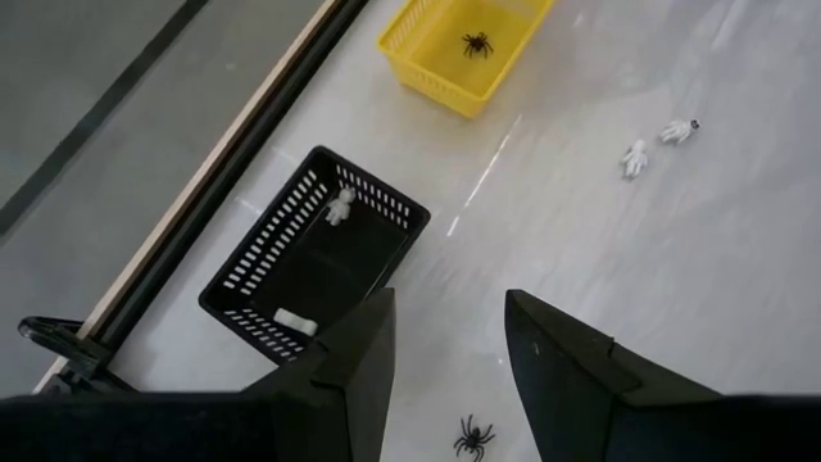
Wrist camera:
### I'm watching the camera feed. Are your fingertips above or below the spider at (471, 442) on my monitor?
above

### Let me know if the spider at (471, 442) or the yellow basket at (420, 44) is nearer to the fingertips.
spider

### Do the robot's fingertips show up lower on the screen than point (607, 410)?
no

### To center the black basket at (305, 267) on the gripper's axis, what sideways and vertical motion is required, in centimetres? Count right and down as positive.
(-10.6, 9.5)

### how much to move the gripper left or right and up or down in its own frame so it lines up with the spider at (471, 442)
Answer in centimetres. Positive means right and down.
(3.4, 20.9)

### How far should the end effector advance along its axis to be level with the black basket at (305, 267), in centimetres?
23.7

